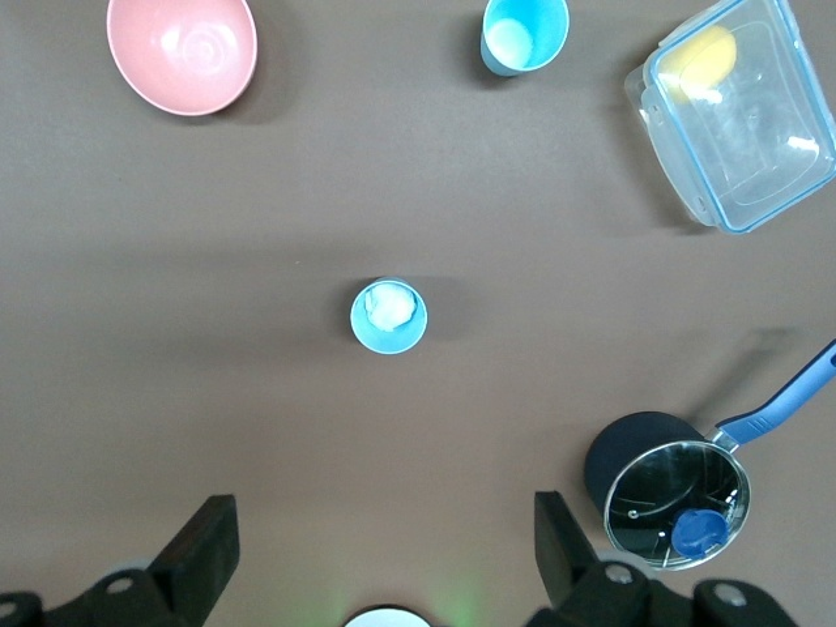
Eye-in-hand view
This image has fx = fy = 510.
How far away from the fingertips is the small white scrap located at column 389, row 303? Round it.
0.43 m
